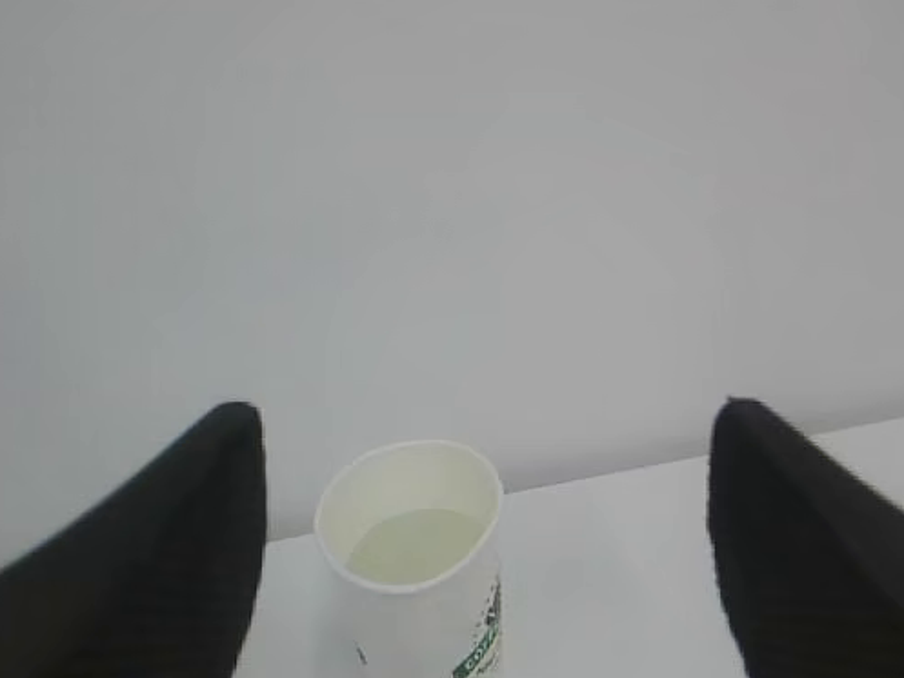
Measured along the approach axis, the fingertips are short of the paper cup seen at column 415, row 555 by 22.2 centimeters.
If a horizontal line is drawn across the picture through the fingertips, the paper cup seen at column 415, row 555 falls below it.
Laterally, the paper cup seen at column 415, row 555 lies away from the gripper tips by 2.8 centimeters left.
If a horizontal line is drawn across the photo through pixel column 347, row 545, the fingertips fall above it.
